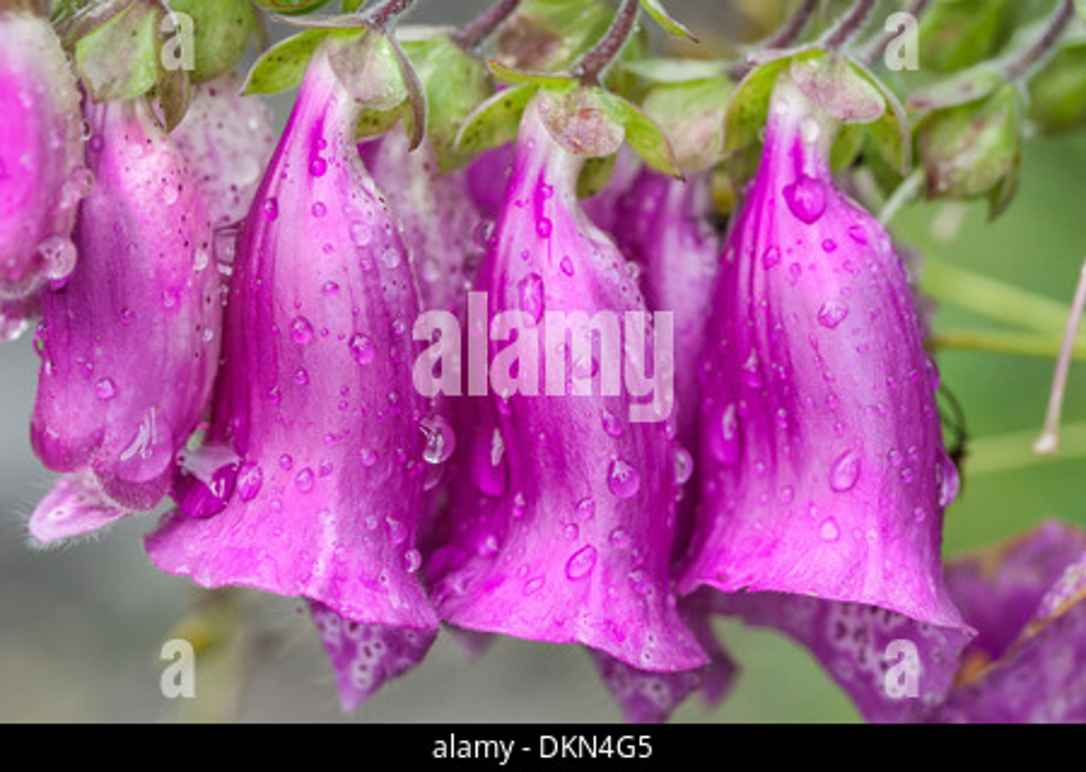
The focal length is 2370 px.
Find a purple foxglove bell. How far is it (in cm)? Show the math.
Position in the image: (317, 401)
Edge pixels: (322, 49), (346, 705)
Size in the image = √((346 − 322)² + (705 − 49)²) = 656 px
Physical size ≈ 4.9 cm
Distance from the camera = focal length × physical size / size in the image = 2370 × 4.9 / 656 = 17.7 cm
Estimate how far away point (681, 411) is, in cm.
18.9
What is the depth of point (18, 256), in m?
0.167
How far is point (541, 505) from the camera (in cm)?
18.1
